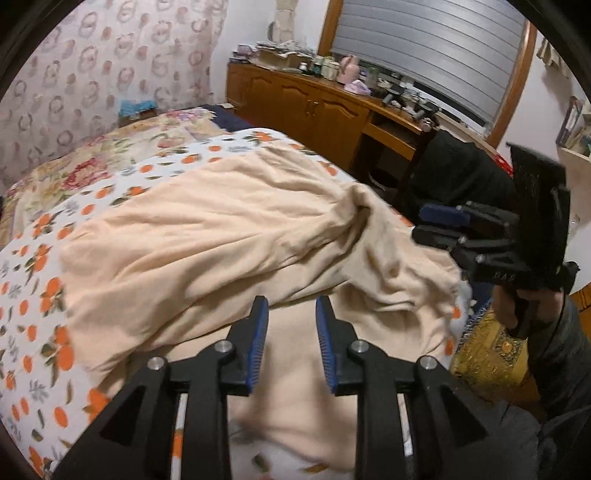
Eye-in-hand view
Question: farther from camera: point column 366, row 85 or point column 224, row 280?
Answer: Point column 366, row 85

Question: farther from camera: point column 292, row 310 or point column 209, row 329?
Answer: Point column 292, row 310

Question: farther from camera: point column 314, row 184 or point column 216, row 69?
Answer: Point column 216, row 69

